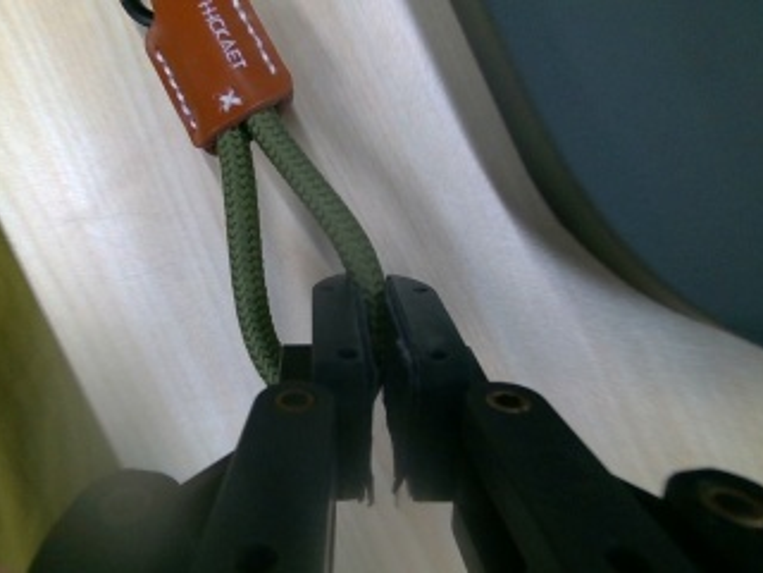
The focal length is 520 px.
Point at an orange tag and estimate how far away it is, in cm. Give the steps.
Position in the image: (220, 68)
Edges: (165, 84), (264, 31)
Span in the image = √((264 - 165)² + (84 - 31)²) = 112 px
True span ≈ 2.6 cm
Depth = focal length × true span / span in the image = 520 × 2.6 / 112 = 12.1 cm
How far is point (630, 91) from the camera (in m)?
0.112
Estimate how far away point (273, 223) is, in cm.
13.4
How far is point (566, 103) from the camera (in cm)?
11.5
